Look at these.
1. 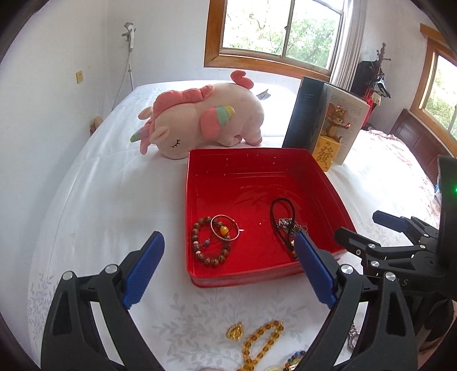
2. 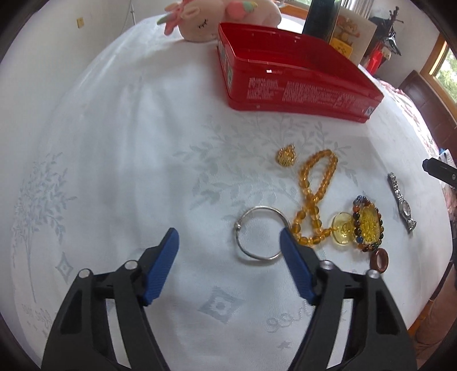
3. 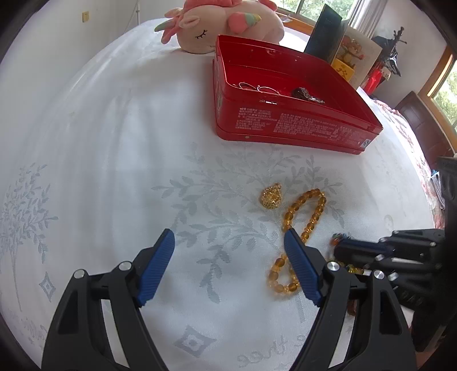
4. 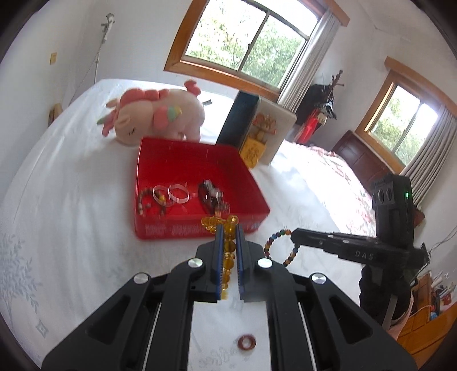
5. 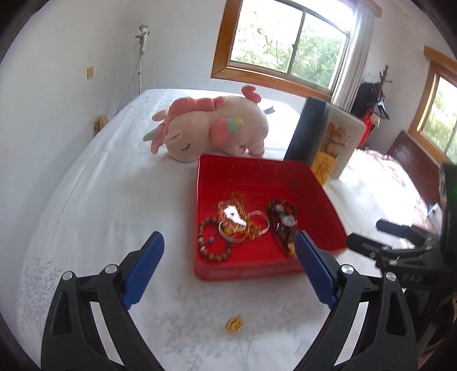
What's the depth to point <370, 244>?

Roughly 0.117 m.

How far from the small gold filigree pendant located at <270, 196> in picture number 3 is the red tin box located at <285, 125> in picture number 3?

Roughly 0.081 m.

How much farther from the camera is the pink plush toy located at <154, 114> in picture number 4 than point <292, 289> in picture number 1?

0.165 m.

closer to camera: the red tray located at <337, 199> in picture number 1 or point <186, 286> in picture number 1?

Point <186, 286> in picture number 1.

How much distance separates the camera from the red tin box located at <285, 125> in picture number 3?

Roughly 0.178 m.

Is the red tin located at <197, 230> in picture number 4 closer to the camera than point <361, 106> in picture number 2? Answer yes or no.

No.

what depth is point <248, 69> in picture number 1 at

Roughly 1.479 m.

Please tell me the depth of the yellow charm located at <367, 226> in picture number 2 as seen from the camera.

Roughly 0.143 m.

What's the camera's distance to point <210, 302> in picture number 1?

Roughly 0.203 m.

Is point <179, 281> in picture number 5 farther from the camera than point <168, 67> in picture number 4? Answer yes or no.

No.

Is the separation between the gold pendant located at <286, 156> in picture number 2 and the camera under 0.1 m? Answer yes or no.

No.

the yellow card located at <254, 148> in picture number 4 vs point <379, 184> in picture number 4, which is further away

The yellow card located at <254, 148> in picture number 4.

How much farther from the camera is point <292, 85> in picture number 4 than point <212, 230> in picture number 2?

1.706 m.

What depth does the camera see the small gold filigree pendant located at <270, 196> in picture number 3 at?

Roughly 0.166 m.

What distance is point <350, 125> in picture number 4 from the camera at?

Roughly 2.229 m.

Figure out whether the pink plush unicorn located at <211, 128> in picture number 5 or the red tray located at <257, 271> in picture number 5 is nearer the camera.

The red tray.

